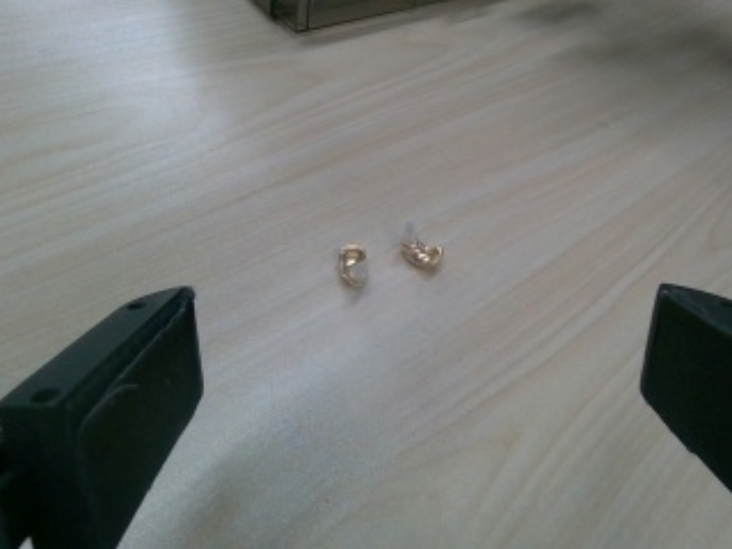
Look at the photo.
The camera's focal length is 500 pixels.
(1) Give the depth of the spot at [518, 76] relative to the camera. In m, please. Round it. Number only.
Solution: 0.27
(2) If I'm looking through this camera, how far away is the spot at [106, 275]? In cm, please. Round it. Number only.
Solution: 16
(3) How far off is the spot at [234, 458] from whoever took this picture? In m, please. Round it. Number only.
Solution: 0.13
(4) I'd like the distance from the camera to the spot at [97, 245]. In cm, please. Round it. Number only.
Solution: 16
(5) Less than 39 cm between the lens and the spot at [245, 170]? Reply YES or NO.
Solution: YES
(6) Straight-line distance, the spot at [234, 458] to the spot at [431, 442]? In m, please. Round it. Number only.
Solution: 0.06
